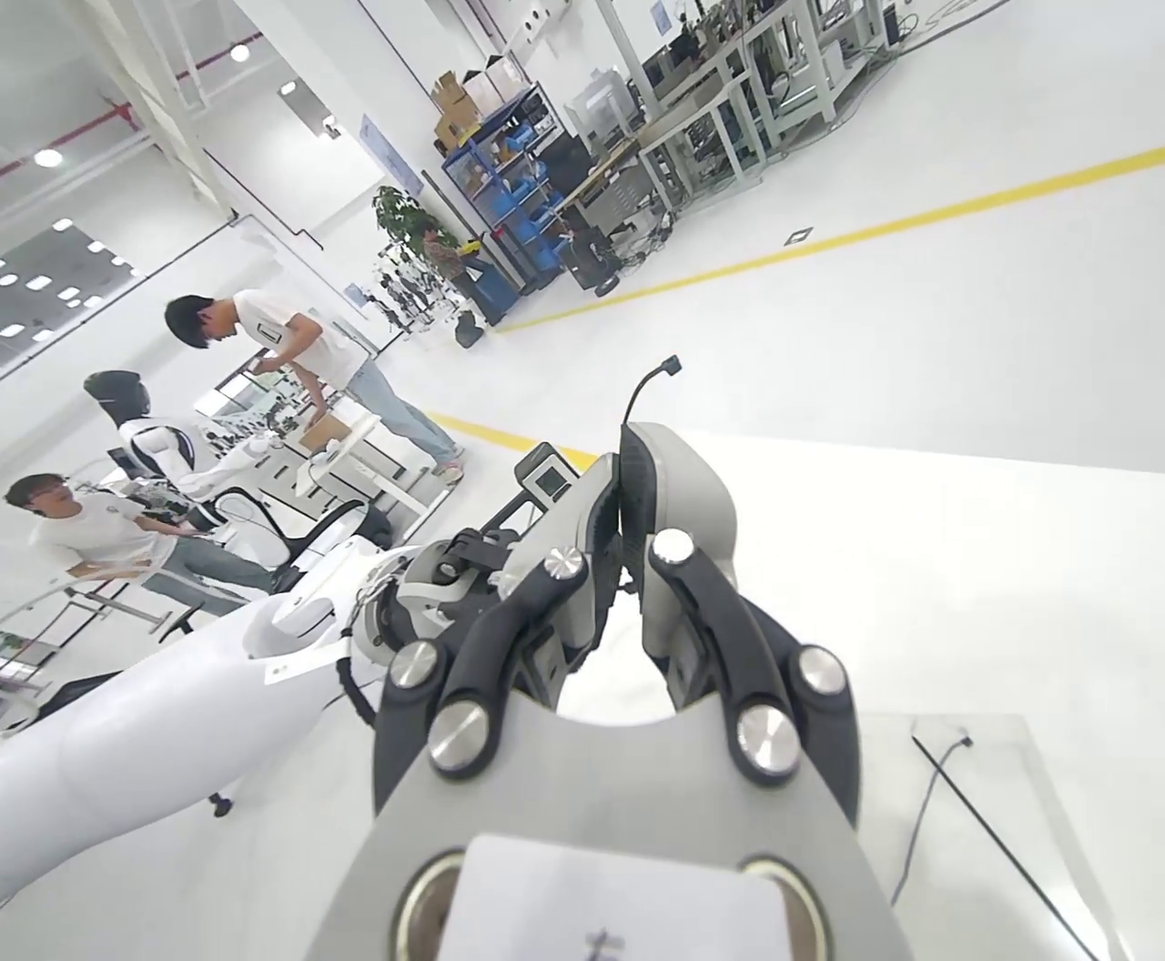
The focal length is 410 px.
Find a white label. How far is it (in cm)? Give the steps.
Position in the image: (528, 899)
Opposite edges: (454, 898), (781, 898)
Apparent span = 781 - 454 = 327 px
Actual span ≈ 3.6 cm
Distance = focal length · actual span / apparent span = 410 · 3.6 / 327 = 4.5 cm
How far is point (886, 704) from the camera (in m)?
0.26
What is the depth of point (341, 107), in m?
4.06
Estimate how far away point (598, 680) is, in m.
0.39
